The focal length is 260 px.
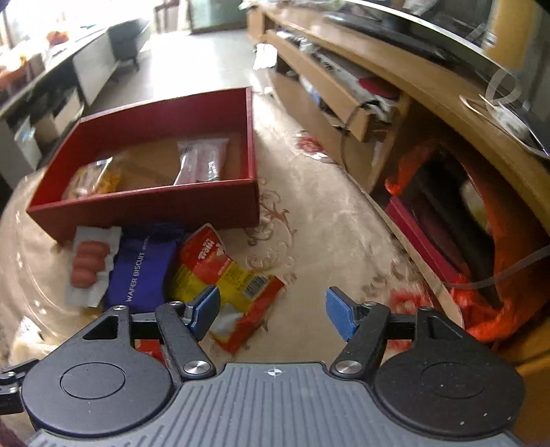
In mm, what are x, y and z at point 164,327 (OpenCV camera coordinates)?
(-37, 31, 75)

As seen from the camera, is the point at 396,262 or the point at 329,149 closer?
the point at 396,262

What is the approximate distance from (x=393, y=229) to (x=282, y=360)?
0.604ft

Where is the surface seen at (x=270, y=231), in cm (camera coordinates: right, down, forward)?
(-0.5, 0.0, 25.6)

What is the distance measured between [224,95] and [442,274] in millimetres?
416

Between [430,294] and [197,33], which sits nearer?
[430,294]

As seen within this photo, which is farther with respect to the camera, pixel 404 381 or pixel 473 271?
pixel 473 271

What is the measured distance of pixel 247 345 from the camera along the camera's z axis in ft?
0.649

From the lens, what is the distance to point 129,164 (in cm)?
31.0

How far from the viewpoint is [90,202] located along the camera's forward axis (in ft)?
0.641

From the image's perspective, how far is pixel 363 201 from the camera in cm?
27.8

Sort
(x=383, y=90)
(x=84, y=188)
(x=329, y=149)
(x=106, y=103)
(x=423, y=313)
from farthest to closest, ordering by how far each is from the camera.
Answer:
1. (x=106, y=103)
2. (x=329, y=149)
3. (x=383, y=90)
4. (x=84, y=188)
5. (x=423, y=313)

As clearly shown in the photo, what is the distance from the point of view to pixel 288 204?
27.4cm

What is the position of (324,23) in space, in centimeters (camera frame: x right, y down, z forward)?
(12.7, -53.6, 49.1)

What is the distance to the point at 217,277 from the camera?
0.198 meters

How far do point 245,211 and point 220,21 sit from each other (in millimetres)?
2665

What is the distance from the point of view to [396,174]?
0.411 m

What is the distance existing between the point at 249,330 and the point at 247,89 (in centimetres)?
27.9

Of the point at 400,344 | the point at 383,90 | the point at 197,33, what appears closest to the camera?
the point at 400,344

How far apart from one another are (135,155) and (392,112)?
0.390 metres

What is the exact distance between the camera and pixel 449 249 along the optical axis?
0.351m

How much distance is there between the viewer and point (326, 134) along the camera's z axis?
1.985 ft

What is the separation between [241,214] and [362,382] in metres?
0.201
